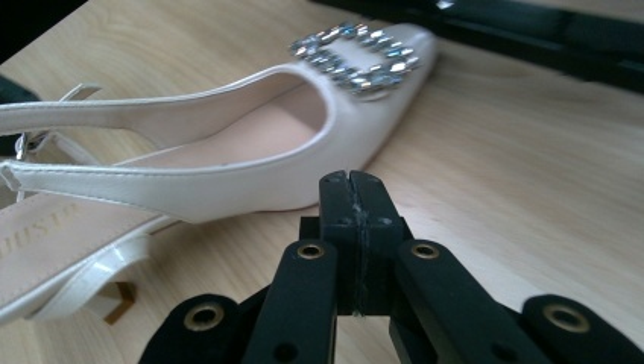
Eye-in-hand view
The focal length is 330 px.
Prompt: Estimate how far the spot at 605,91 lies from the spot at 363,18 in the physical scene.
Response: About 14.6 centimeters apart.

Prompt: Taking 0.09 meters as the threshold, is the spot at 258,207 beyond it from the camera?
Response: Yep.

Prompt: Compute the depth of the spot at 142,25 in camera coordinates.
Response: It's 32.3 centimeters away.

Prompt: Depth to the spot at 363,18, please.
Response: The spot at 363,18 sits about 22.7 centimeters away.

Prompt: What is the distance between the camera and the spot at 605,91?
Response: Its depth is about 15.0 centimeters.

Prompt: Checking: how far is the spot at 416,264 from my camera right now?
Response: Around 6.6 centimeters.

